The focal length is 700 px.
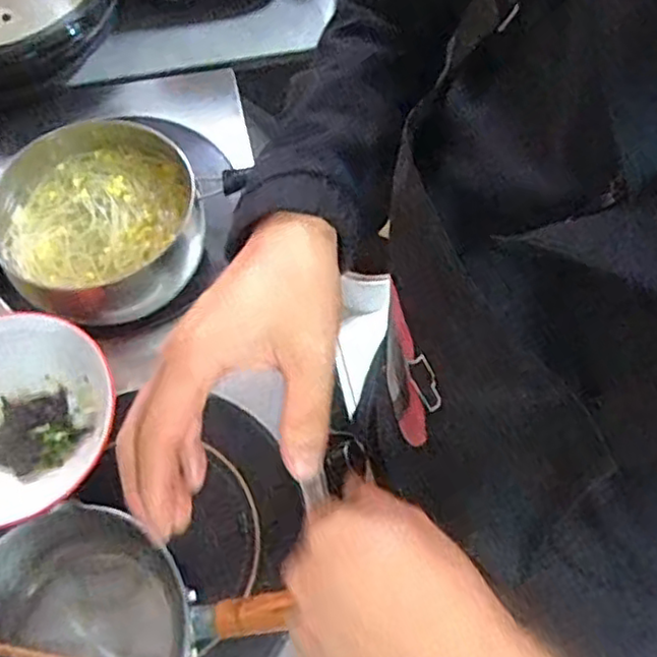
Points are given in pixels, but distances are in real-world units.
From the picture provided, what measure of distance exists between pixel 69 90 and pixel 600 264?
72.8 centimetres

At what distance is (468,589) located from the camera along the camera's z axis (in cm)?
31.8

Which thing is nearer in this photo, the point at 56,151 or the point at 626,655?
the point at 626,655

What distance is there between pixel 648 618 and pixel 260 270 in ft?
0.684

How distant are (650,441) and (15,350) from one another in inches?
21.76

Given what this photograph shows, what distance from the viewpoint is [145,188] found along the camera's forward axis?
0.702 m

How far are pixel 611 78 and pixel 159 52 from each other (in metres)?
0.719

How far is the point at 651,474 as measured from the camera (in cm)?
25.1

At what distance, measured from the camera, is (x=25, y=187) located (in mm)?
702

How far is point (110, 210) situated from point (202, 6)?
0.308m

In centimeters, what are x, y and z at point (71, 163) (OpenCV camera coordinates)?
(-27.0, -17.4, 71.5)

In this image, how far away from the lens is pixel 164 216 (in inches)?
27.41

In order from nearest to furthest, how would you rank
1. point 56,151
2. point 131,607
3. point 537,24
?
point 537,24 → point 131,607 → point 56,151

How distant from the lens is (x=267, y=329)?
326mm

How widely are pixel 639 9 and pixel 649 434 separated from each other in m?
0.143

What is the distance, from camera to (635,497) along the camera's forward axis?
0.262 meters

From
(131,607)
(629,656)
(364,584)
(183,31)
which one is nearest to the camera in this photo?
(629,656)

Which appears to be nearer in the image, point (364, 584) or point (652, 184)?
point (652, 184)

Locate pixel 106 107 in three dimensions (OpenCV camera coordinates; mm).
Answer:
(-270, -268, 816)

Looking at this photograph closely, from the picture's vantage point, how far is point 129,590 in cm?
63.5

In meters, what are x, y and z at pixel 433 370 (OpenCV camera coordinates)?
(0.051, 0.019, 0.346)

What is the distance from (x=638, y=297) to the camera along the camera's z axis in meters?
0.229
